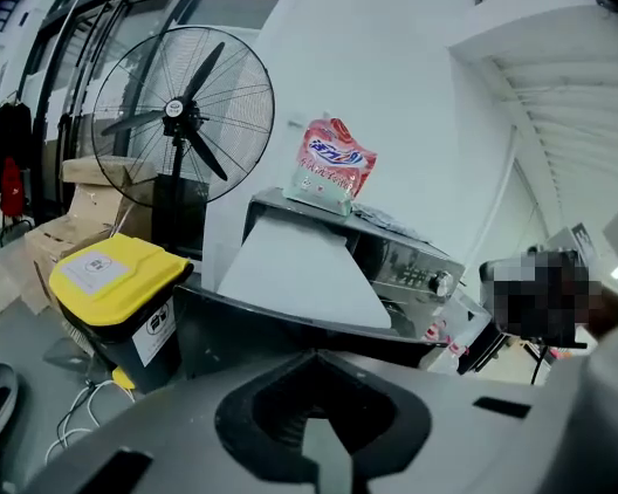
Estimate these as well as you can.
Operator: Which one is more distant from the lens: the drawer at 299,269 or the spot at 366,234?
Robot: The spot at 366,234
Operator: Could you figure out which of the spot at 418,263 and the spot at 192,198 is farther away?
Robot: The spot at 192,198
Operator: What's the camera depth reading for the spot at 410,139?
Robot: 94.8 centimetres
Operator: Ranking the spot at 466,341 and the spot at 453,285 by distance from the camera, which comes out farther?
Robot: The spot at 466,341
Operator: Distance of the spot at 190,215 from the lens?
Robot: 130.9 centimetres
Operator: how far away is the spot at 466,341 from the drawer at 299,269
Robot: 177.0 centimetres
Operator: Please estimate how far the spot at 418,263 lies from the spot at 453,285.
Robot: 18.4 centimetres
